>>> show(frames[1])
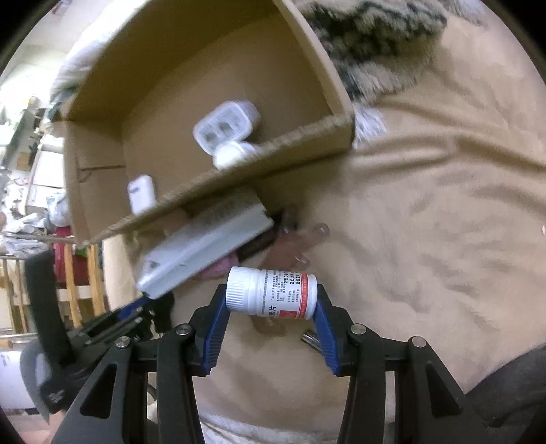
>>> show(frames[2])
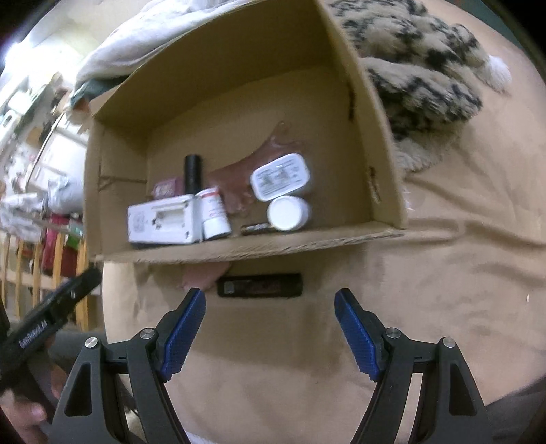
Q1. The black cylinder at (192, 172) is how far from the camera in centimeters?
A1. The black cylinder at (192, 172) has a depth from the camera of 21.1 cm.

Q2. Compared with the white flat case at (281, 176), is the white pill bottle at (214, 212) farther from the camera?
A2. Yes.

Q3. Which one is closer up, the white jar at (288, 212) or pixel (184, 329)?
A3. Looking at the white jar at (288, 212) and pixel (184, 329), the camera sits closer to pixel (184, 329).

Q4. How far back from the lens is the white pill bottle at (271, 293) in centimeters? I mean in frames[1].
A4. The distance between the lens and the white pill bottle at (271, 293) is 10.3 cm.

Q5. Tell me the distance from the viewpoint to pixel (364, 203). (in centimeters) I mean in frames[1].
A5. The distance between the lens and pixel (364, 203) is 13.0 cm.

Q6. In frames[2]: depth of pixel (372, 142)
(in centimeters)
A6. The range from the camera to pixel (372, 142) is 9.8 cm.

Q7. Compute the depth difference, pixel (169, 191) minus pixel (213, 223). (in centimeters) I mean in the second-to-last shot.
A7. With pixel (213, 223) set to zero depth, pixel (169, 191) sits at 6.6 cm.

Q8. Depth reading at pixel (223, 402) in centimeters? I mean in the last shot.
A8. Along the camera's viewing axis, pixel (223, 402) is 16.2 cm out.

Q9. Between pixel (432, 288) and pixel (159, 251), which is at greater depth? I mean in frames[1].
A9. Ranking pixel (432, 288) and pixel (159, 251) by depth, the farther comes out as pixel (159, 251).

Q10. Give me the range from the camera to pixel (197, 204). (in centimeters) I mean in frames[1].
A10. From the lens, pixel (197, 204) is about 18.6 cm away.

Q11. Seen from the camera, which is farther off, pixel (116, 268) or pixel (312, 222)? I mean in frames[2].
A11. Measured from the camera, the farther of pixel (116, 268) and pixel (312, 222) is pixel (116, 268).

